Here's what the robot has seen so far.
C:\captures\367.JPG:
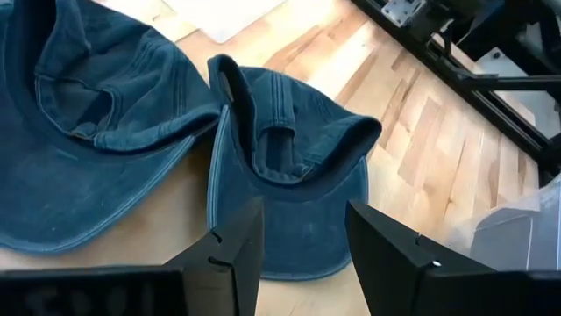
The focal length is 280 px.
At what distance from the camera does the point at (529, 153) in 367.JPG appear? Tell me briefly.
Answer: Estimated at 58.0 cm.
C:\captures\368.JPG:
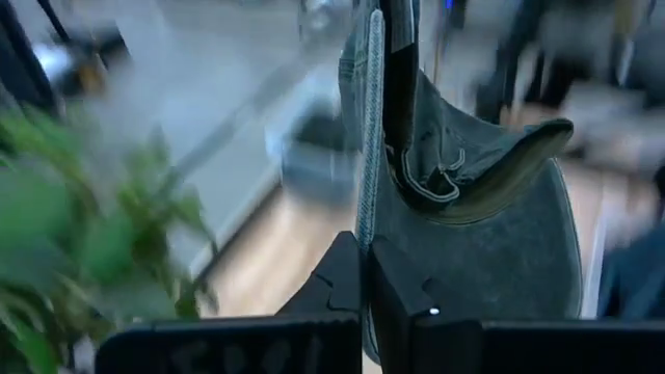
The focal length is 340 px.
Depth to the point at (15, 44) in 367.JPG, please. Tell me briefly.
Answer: 20.1 cm.
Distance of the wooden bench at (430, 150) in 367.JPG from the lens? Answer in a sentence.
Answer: That's 44.9 cm.
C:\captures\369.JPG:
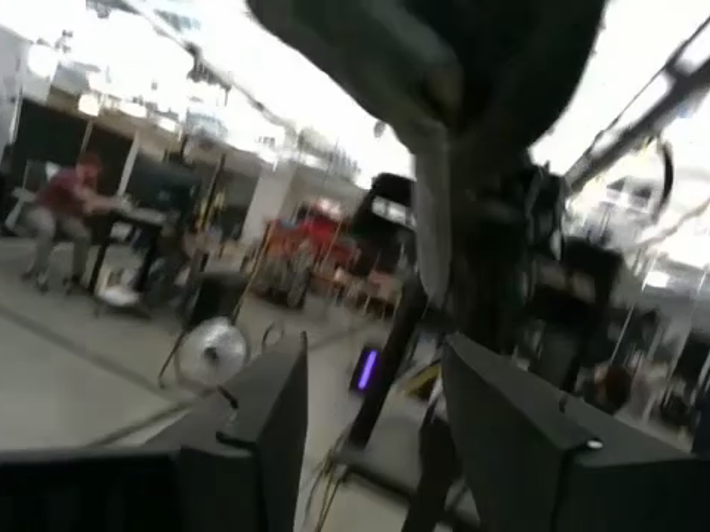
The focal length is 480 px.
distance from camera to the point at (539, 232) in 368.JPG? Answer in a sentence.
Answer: The point at (539, 232) in 368.JPG sits about 18.2 cm away.
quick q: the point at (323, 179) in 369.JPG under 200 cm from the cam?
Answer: no
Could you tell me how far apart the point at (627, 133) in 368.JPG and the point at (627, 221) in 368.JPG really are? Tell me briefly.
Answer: Looks like 31.1 cm.
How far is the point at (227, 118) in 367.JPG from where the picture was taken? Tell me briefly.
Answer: Maybe 23.5 cm.
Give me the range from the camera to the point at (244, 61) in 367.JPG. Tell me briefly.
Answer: 36.7 cm or so.
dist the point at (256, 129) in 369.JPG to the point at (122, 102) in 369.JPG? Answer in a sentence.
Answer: That's roughly 134.6 cm.
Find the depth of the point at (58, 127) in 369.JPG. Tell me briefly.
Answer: Roughly 430.2 cm.
